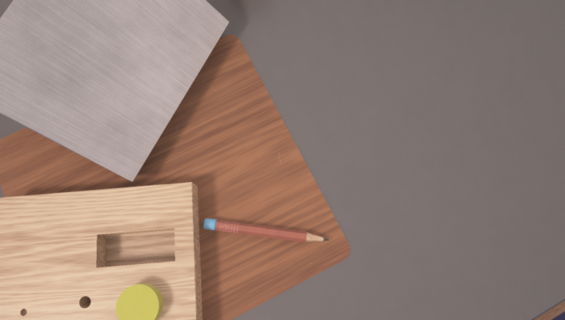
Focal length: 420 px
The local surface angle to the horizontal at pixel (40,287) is 0°.
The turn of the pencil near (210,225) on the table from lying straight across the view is 8°.
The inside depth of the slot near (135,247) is 2.0 centimetres.
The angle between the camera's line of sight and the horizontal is 77°.
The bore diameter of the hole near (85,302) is 0.9 centimetres.
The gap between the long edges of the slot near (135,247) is 2.6 centimetres.
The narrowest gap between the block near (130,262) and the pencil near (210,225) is 0.5 centimetres.
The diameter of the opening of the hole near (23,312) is 0.5 centimetres.
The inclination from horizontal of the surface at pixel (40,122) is 42°.
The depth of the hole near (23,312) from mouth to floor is 0.4 centimetres.
